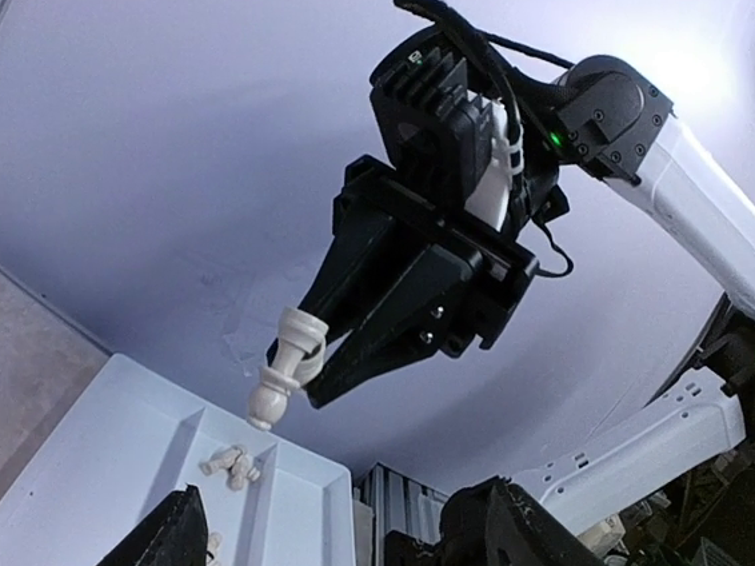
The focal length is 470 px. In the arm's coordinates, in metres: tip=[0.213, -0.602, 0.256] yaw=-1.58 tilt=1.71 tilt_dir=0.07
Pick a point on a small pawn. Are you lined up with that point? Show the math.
Small pawn: at (226, 458)
Going straight down, the gripper lands: below the picture
Gap right in the picture: about 0.010 m
Gap up in the picture: about 0.274 m
Picture right, in the arm's axes = (cos(yaw), sin(yaw)) = (cos(-1.58), sin(-1.58)) = (-0.009, -1.000)
Picture up, in the arm's axes = (-sin(yaw), cos(yaw)) = (1.000, -0.009)
Move = gap right * picture right + gap up * picture up = 0.010 * (-0.009, -1.000) + 0.274 * (1.000, -0.009) = (0.274, -0.012) m
New position = tip + move = (0.213, -0.602) + (0.274, -0.012) = (0.487, -0.614) m
Distance to move = sqrt(0.274^2 + (-0.012)^2) = 0.274 m
Lined up (within 0.02 m)? 0.274 >= 0.02, so no
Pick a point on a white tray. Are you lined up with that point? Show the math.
White tray: at (134, 438)
Going straight down, the gripper lands: below the picture
Gap right in the picture: about -0.073 m
Gap up in the picture: about 0.247 m
Picture right, in the arm's axes = (cos(yaw), sin(yaw)) = (cos(-1.58), sin(-1.58)) = (-0.009, -1.000)
Picture up, in the arm's axes = (-sin(yaw), cos(yaw)) = (1.000, -0.009)
Move = gap right * picture right + gap up * picture up = -0.073 * (-0.009, -1.000) + 0.247 * (1.000, -0.009) = (0.248, 0.071) m
New position = tip + move = (0.213, -0.602) + (0.248, 0.071) = (0.461, -0.531) m
Distance to move = sqrt(0.248^2 + 0.071^2) = 0.258 m
Lined up (within 0.02 m)? 0.258 >= 0.02, so no
